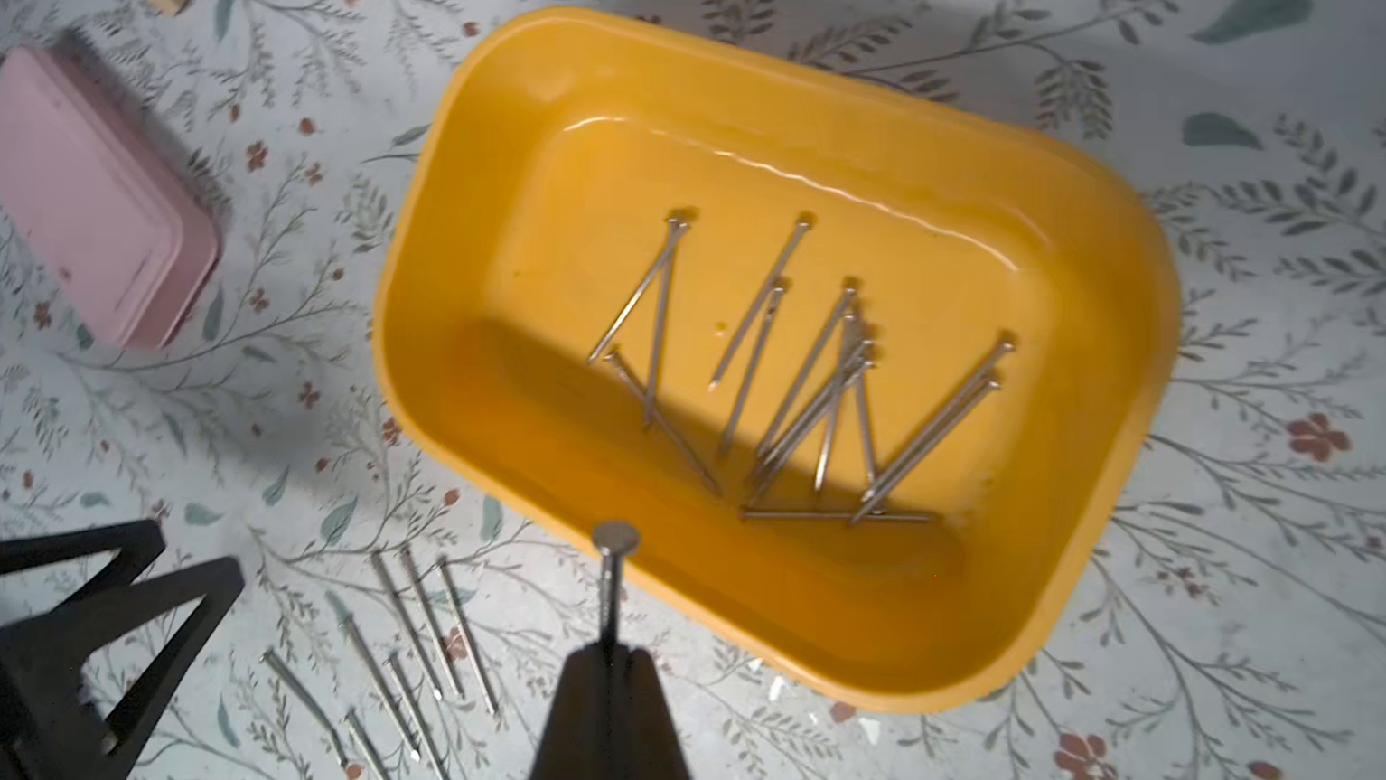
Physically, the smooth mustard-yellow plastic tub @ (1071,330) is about 9.7 inches in length.
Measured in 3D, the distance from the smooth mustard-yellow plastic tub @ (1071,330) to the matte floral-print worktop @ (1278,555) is 3.7 inches.
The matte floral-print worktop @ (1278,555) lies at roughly 7.9 inches from the camera.
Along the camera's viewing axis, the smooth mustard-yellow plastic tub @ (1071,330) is 8.3 inches out.
